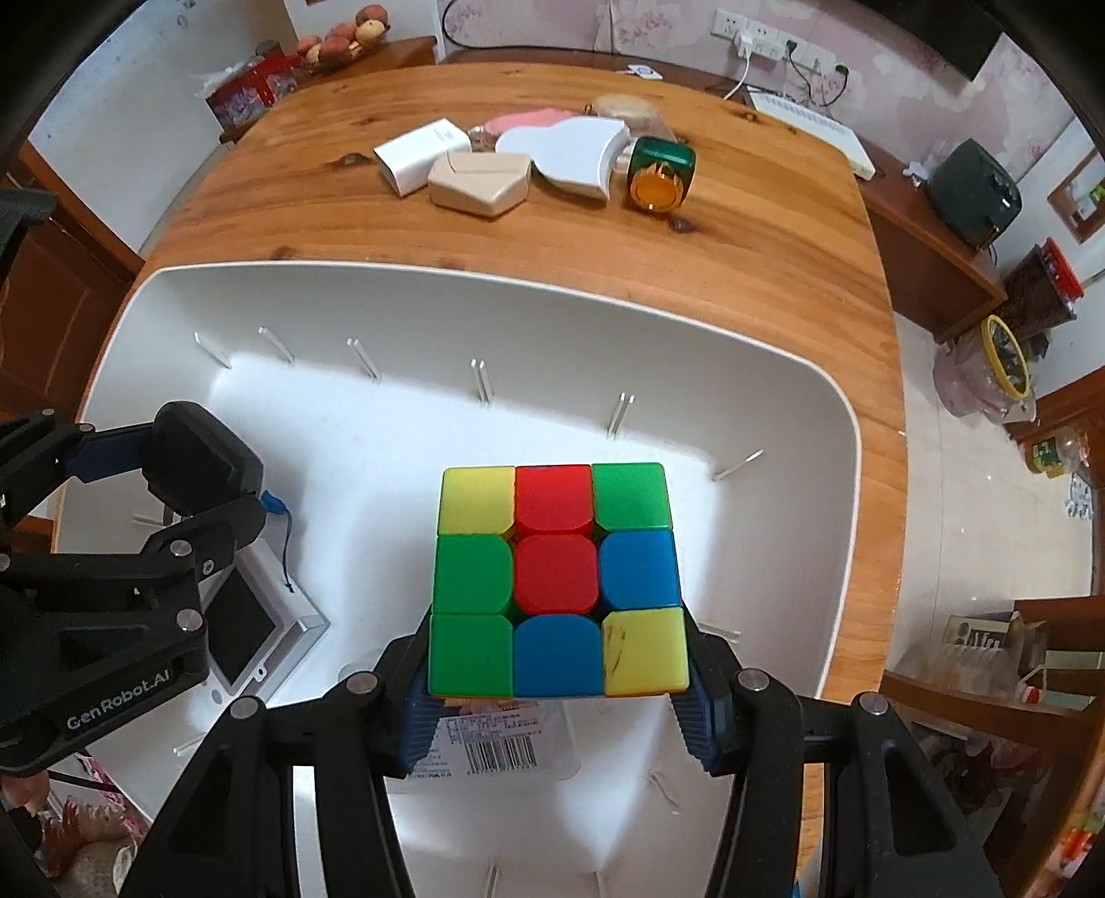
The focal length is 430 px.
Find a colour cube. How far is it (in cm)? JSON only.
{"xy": [558, 597], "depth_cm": 8.5}
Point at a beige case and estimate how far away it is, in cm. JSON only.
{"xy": [485, 185], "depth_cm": 18.9}
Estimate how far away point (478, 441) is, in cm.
18.1
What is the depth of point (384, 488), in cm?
17.7
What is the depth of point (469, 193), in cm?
18.9
